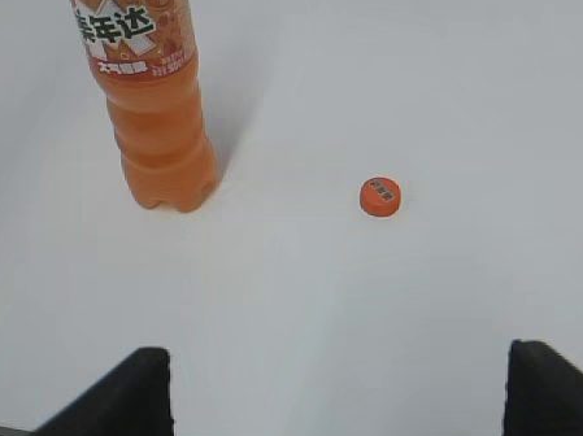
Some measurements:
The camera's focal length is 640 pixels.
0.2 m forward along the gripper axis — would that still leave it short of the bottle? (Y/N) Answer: Y
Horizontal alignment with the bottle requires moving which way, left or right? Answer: Left
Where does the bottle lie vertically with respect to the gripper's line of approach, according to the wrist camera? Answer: 0.051 m up
